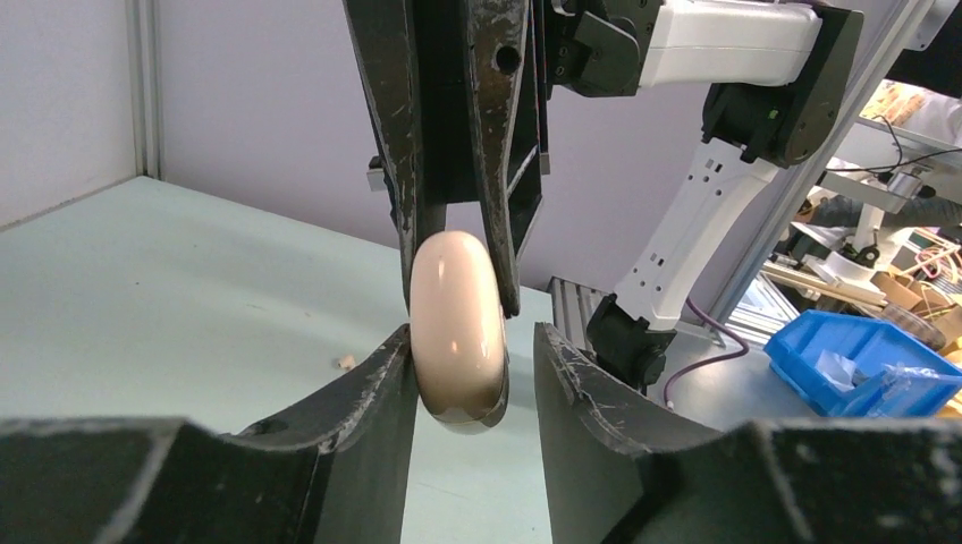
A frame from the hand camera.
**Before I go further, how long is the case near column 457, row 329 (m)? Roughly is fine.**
0.05 metres

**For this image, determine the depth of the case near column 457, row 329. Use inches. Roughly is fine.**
5 inches

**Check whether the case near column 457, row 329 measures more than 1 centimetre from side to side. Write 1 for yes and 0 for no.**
1

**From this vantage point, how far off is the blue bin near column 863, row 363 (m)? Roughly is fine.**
0.85 metres

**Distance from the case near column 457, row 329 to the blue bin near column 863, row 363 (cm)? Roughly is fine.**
101 centimetres

